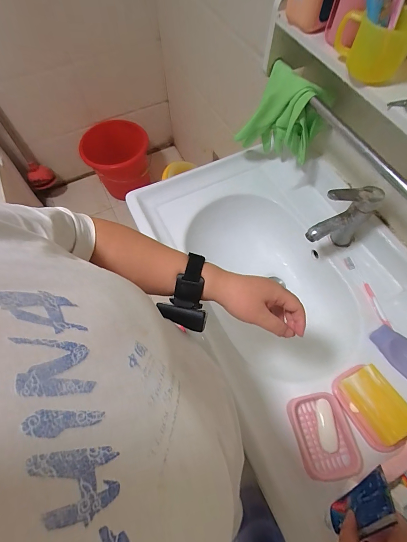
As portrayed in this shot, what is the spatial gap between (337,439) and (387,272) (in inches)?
13.60

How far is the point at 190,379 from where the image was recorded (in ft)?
0.840

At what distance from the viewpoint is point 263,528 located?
30.48 inches

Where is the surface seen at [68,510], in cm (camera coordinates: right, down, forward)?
(-6.6, 11.7, 14.0)

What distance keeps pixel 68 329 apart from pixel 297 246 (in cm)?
67.0

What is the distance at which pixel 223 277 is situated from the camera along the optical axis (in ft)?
1.206

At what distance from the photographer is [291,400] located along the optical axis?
52.0 centimetres

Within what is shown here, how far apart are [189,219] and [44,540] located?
65.1 centimetres

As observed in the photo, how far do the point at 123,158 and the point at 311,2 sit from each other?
1.087 m

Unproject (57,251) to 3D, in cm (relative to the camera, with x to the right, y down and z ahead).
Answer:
(-12.4, -1.6, 24.4)

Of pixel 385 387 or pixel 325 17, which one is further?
pixel 385 387

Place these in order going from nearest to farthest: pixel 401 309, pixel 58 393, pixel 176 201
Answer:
pixel 58 393 → pixel 401 309 → pixel 176 201

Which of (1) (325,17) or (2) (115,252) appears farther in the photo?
(1) (325,17)

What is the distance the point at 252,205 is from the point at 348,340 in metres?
0.387

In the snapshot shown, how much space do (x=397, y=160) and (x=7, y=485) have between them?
0.676 meters

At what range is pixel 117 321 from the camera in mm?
221

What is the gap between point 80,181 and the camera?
180.5 cm

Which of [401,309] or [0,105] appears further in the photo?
[0,105]

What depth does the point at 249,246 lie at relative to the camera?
0.783m

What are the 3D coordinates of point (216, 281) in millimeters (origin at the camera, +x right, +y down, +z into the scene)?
(16, 13, 361)

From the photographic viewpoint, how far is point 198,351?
1.054 feet

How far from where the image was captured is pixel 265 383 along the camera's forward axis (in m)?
0.533

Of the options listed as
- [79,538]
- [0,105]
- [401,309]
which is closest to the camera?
[79,538]
